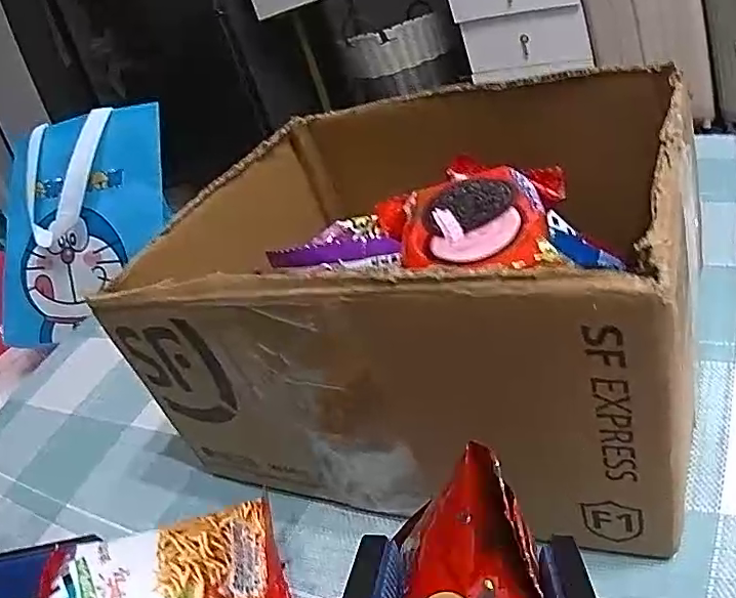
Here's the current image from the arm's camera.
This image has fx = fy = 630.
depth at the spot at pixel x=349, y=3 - 2154 millimeters.
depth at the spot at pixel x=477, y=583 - 105 millimeters.
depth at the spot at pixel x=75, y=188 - 661 millimeters.
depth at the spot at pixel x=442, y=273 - 153 millimeters.
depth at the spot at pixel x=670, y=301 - 126 millimeters.
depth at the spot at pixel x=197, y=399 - 252 millimeters.
